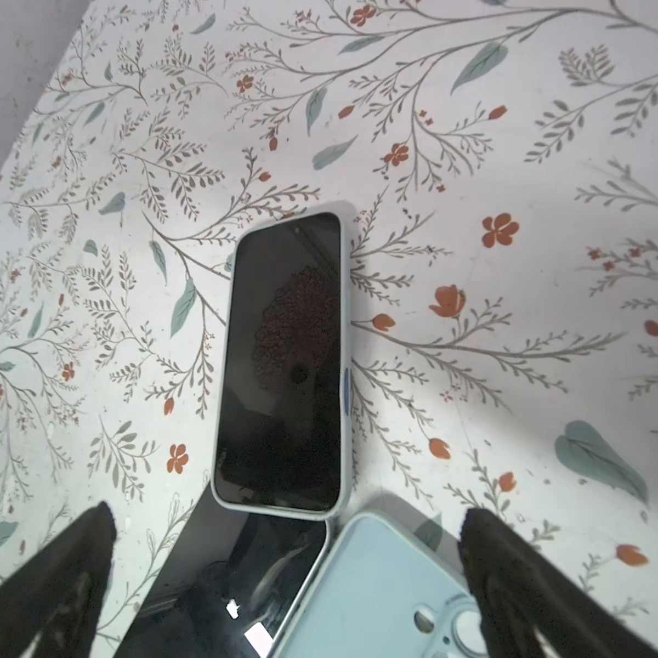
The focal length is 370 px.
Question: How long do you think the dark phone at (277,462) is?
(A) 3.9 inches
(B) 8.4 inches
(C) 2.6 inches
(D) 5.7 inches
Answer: (D)

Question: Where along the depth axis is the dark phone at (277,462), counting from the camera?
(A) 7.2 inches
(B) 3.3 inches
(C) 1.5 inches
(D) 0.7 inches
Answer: (A)

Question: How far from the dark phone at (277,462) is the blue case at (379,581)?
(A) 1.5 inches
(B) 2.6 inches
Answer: (B)

